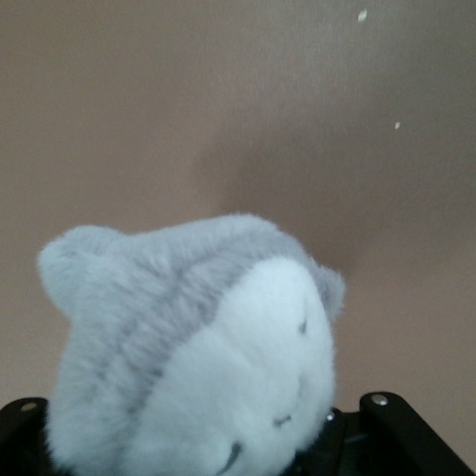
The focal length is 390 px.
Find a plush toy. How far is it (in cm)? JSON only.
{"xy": [196, 372], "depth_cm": 8.3}
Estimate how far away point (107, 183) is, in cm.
21.4
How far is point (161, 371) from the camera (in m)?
0.08
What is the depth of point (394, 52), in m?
0.20
